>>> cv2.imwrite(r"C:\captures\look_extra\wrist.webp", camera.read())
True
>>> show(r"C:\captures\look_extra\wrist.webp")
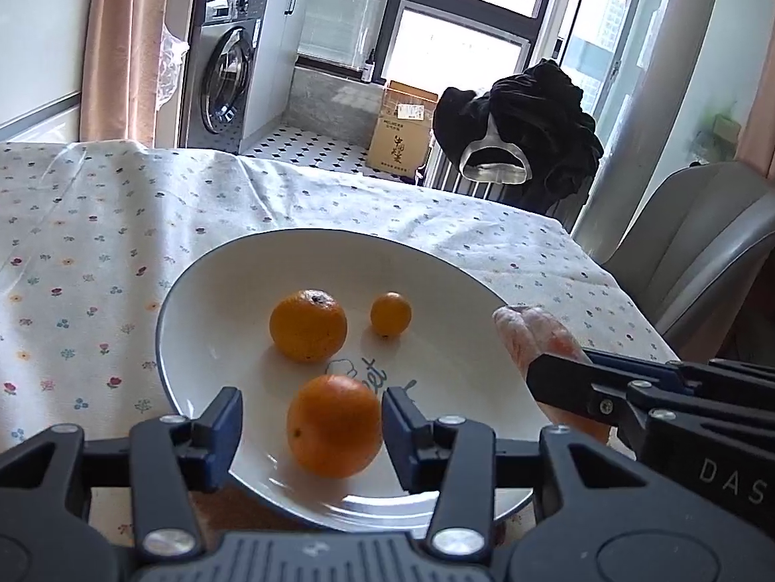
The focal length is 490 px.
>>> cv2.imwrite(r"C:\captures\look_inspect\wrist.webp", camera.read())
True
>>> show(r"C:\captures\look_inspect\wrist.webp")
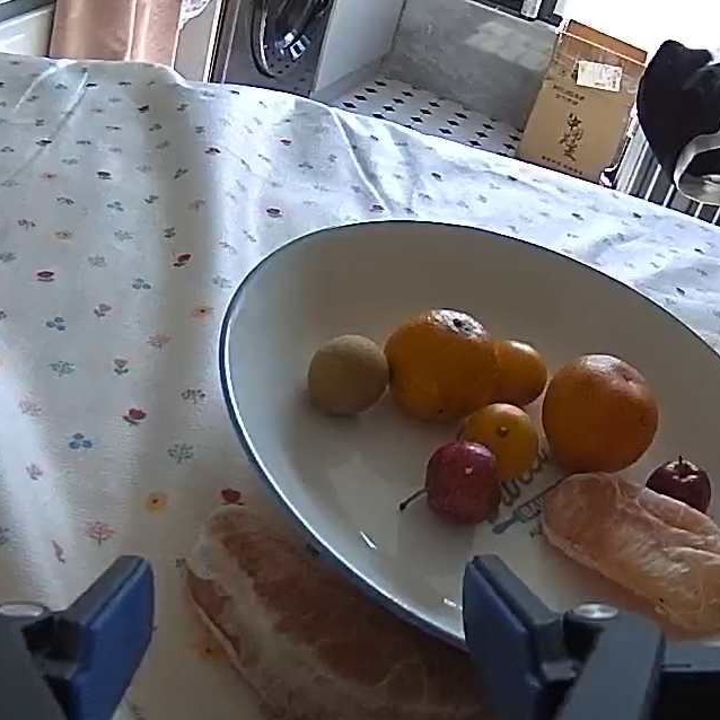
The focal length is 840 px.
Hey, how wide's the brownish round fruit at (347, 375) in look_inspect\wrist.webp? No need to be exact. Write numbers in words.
One inch.

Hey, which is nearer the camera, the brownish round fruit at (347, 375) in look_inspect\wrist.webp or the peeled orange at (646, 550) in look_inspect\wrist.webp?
The peeled orange.

